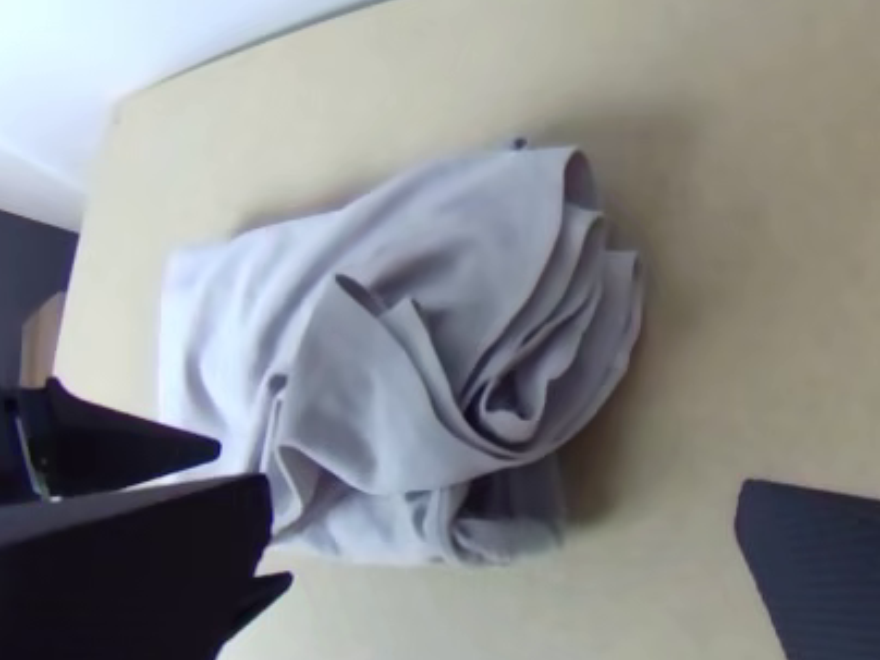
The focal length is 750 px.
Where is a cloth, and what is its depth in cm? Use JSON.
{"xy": [397, 334], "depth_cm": 29.8}
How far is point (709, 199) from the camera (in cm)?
30.2
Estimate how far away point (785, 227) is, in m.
0.280
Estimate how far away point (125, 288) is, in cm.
58.1
